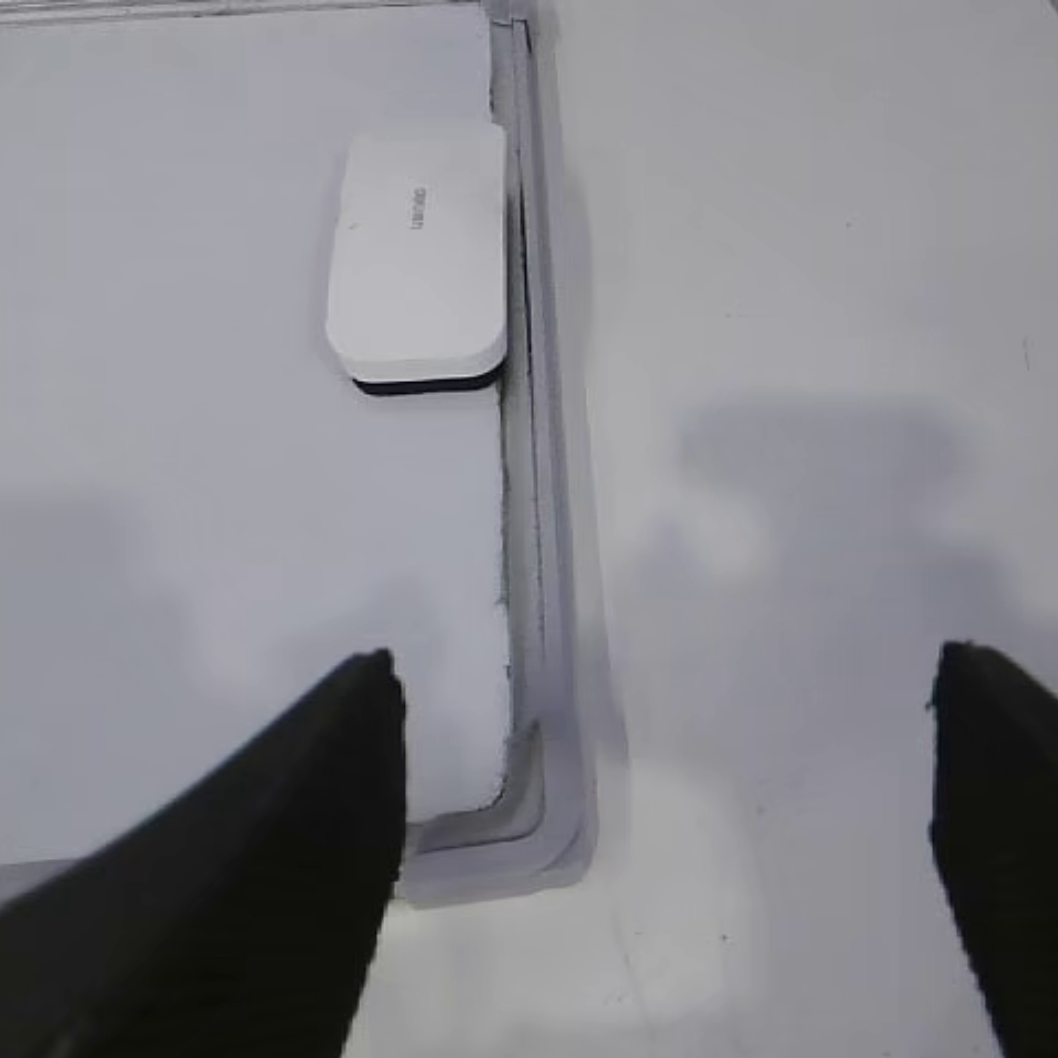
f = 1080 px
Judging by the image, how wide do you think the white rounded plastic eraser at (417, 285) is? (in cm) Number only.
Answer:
6.1
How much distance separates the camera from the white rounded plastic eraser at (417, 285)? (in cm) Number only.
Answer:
38.6
